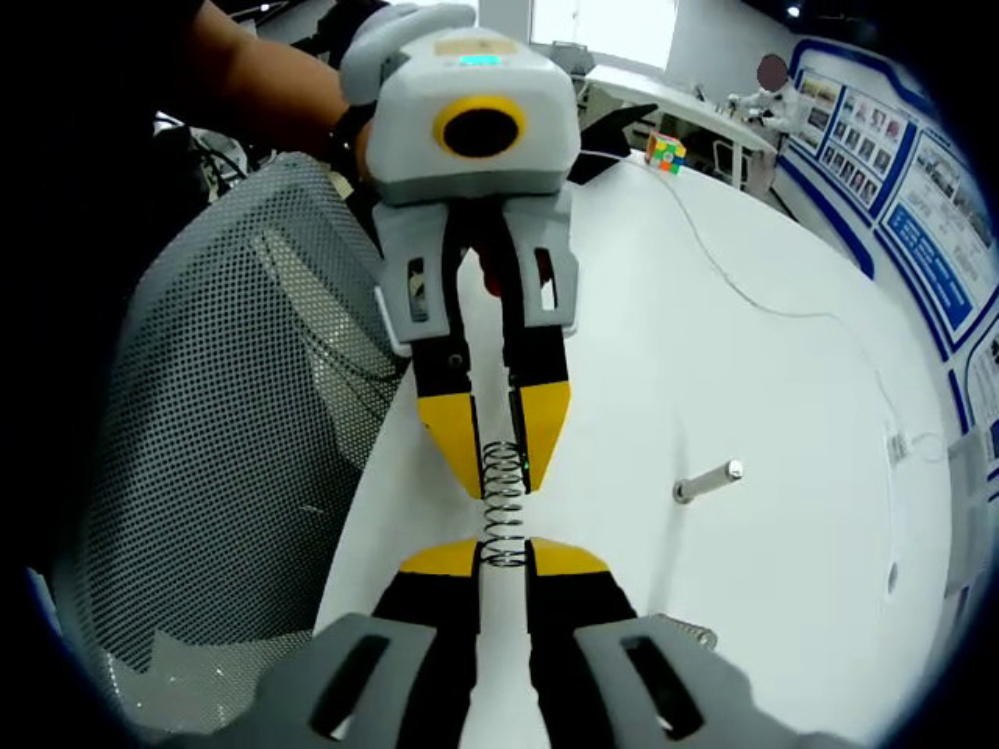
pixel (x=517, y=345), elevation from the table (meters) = 0.094
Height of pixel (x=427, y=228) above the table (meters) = 0.124
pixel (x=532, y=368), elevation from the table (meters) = 0.089
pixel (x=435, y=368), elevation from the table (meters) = 0.090
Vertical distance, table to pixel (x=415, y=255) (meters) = 0.118
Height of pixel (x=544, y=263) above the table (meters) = 0.109
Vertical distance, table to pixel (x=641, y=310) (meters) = 0.000
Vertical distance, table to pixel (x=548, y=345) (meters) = 0.093
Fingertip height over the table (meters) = 0.056
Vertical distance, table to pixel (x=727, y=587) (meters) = 0.000
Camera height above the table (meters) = 0.196
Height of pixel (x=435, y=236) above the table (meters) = 0.122
